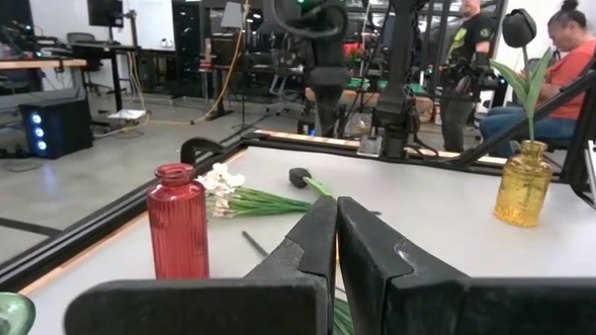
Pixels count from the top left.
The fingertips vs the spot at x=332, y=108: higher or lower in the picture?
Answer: lower
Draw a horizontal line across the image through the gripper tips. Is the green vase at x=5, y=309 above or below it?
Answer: below
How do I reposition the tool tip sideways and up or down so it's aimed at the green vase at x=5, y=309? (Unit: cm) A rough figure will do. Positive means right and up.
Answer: -14, -5
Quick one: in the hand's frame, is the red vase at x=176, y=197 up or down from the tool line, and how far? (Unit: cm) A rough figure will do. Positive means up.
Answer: -8
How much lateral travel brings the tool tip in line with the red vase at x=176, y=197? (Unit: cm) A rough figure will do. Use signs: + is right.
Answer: -12
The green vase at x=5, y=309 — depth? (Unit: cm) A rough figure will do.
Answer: 14
